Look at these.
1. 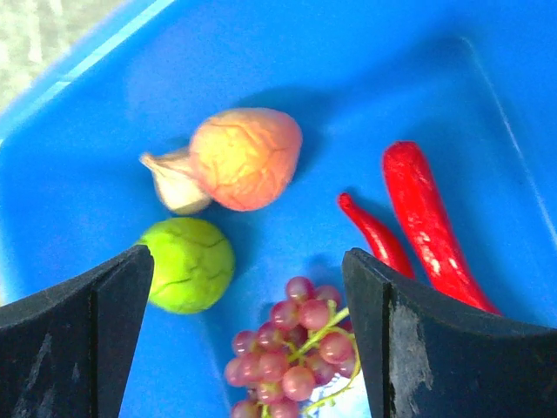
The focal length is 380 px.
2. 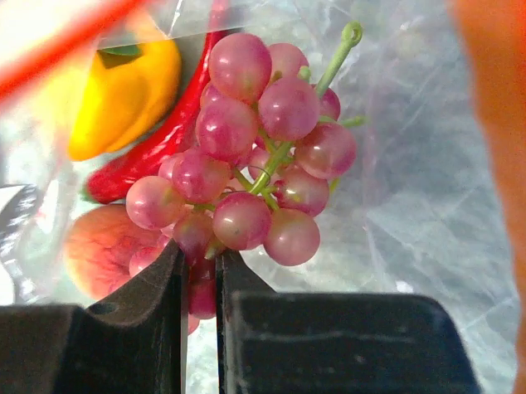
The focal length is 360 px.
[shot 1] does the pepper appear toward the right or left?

right

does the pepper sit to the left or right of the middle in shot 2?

left

